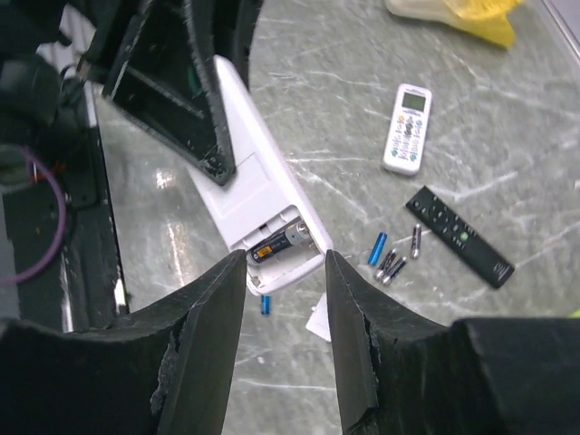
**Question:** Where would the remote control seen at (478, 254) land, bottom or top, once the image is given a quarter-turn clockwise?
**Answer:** Bottom.

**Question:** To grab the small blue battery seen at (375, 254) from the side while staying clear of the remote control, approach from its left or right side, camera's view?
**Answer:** Left.

